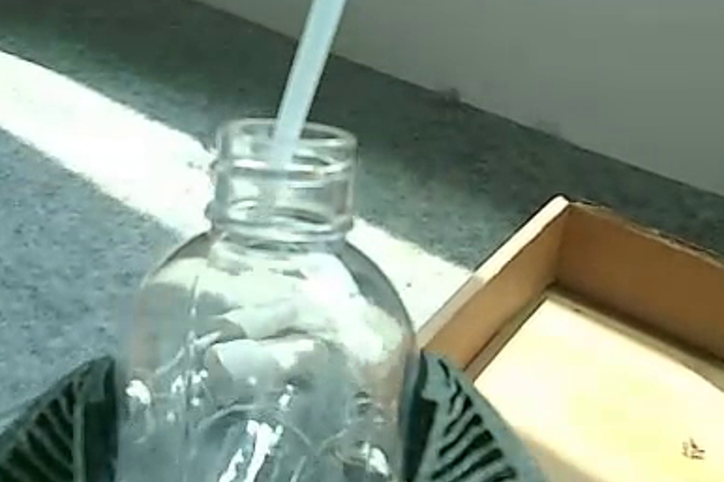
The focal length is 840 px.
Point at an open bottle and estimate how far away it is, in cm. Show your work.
Pixel: (267, 387)
Opposite edges: (122, 386), (408, 409)
Span in pixels = √((408 − 122)² + (409 − 386)²) = 287 px
Real span ≈ 4.0 cm
Distance from the camera = focal length × real span / span in pixels = 840 × 4.0 / 287 = 11.7 cm
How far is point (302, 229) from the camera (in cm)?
11.1
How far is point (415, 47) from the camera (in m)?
0.514
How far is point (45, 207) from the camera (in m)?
0.373
